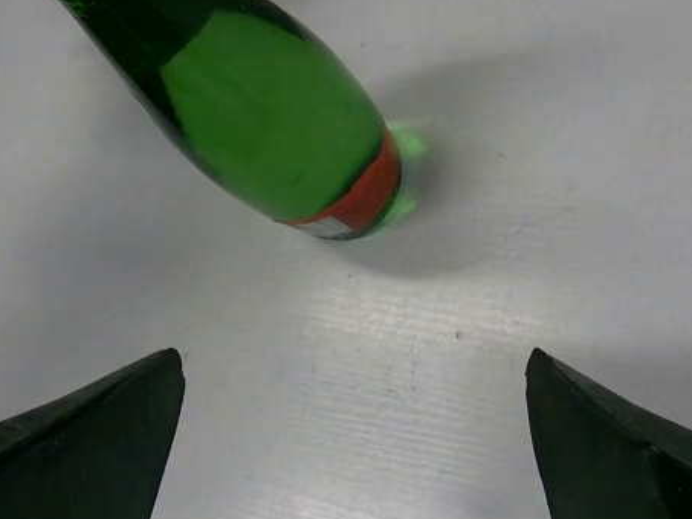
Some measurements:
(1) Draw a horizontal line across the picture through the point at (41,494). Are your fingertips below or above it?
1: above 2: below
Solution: 1
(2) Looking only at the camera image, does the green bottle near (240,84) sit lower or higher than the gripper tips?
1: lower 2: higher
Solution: 2
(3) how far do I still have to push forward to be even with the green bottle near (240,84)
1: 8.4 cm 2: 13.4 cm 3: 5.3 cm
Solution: 1
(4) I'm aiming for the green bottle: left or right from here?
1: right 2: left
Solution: 2
